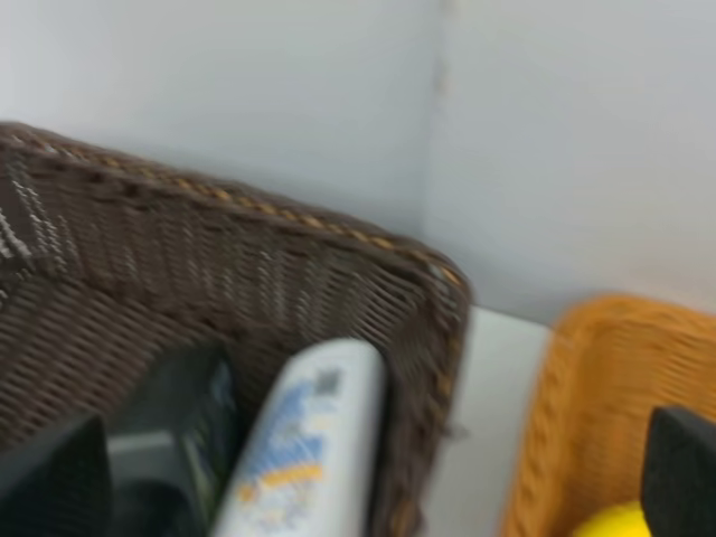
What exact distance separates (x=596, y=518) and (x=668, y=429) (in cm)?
20.2

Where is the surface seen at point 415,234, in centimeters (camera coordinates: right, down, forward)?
(3.2, -2.0, 35.5)

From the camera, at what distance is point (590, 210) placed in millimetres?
294

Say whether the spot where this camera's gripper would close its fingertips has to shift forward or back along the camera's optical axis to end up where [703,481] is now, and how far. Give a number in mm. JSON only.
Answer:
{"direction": "back", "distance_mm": 21}

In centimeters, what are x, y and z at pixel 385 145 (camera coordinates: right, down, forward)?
(1.4, -5.9, 31.3)

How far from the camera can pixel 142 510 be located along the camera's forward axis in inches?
9.77

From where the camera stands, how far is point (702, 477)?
0.10m

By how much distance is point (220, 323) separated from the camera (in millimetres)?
379

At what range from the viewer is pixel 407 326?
30.9 cm

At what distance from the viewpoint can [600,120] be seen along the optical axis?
252mm

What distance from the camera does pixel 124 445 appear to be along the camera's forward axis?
26.1 cm

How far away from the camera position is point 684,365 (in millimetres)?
323

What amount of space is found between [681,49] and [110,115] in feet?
0.96

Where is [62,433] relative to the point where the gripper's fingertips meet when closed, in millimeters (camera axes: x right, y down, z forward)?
(-50, -5, -14)

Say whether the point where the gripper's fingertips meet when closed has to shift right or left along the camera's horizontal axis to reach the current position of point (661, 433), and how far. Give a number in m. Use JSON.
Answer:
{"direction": "right", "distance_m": 0.045}

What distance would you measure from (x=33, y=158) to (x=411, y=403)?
0.22m

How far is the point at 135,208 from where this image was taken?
33.9 centimetres

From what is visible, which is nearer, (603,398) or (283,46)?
(283,46)

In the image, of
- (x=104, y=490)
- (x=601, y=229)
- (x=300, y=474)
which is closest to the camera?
(x=104, y=490)

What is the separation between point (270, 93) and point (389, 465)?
0.573ft

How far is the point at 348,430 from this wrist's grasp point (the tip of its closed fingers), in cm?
16.0

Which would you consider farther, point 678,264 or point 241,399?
point 241,399

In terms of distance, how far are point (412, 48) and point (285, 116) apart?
0.09 m

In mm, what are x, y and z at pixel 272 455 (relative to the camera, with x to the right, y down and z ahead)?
(-33, 72, 265)

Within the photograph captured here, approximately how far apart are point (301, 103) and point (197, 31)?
0.177ft

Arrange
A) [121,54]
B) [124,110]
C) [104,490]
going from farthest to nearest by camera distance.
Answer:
[124,110]
[121,54]
[104,490]

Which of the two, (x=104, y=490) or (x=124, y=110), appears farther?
(x=124, y=110)
